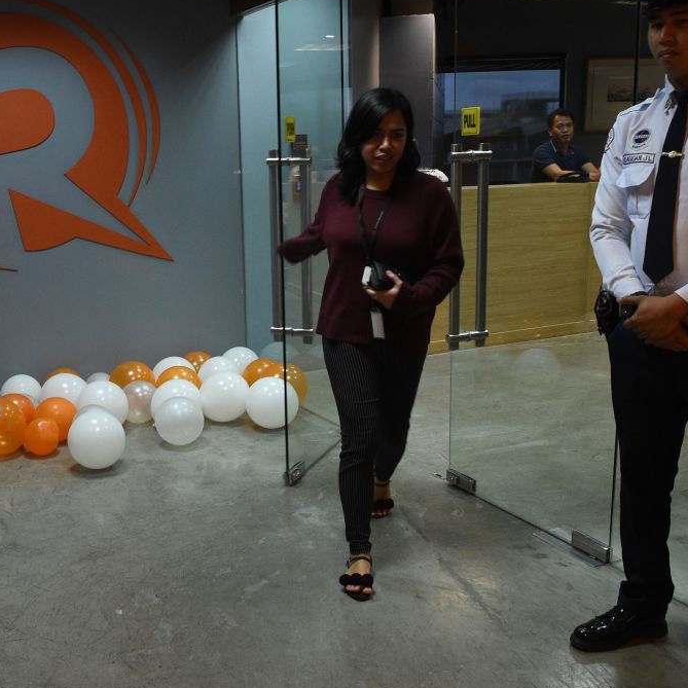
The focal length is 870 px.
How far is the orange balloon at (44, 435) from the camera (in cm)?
410.2
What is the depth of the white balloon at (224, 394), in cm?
444.1
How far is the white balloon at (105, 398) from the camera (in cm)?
430.9
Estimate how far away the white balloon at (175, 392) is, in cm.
433.6
